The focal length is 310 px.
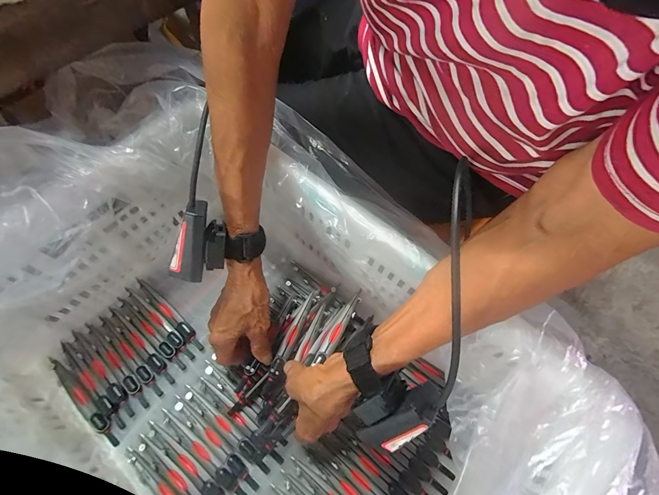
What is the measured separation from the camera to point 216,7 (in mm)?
216

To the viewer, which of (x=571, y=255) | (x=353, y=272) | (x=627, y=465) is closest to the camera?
(x=571, y=255)

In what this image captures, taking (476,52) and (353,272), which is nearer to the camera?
(476,52)

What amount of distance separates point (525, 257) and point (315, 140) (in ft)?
0.693

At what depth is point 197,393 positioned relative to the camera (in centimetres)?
36.2

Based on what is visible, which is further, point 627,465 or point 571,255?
point 627,465

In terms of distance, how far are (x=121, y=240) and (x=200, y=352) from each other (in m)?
0.164

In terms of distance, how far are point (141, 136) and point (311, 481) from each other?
39.3 cm

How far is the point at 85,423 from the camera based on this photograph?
1.108 feet

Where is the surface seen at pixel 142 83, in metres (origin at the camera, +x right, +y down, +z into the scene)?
(-0.196, -0.172, 0.328)

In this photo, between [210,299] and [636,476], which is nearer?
[636,476]

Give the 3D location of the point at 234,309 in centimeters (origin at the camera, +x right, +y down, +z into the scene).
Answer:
(-9.4, 6.2, 31.2)

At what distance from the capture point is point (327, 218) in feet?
0.976

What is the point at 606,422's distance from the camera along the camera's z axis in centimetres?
21.2

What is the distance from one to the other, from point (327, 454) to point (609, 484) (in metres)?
0.243

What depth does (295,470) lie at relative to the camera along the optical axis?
33.3 centimetres

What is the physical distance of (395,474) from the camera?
1.080 feet

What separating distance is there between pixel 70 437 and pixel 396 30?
46.9 cm

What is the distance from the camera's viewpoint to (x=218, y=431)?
1.129 ft

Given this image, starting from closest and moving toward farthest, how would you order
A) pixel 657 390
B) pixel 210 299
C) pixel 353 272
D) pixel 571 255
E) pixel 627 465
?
pixel 571 255 → pixel 627 465 → pixel 353 272 → pixel 210 299 → pixel 657 390

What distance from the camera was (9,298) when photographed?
25.4cm

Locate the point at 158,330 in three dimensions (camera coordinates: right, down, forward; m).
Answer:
(-0.209, 0.101, 0.384)

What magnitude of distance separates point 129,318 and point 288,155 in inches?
11.38
